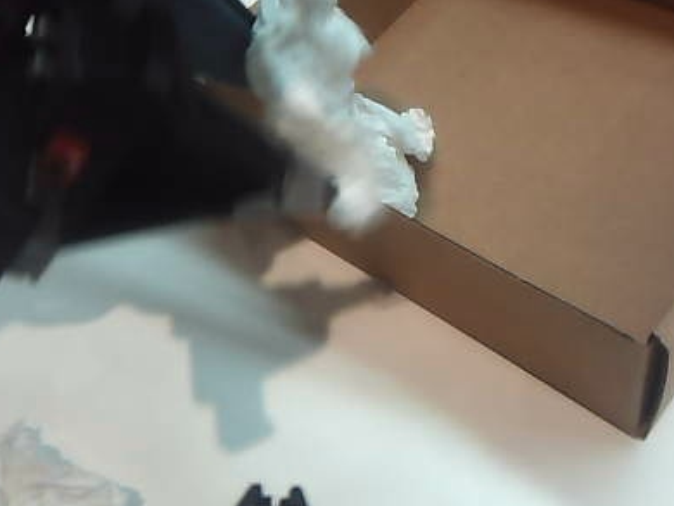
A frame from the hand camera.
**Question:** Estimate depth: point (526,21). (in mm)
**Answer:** 360 millimetres

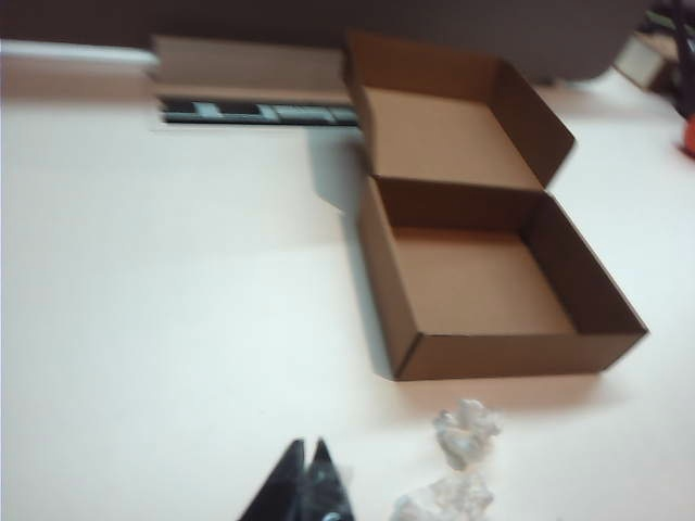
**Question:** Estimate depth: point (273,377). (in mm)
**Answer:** 361 millimetres

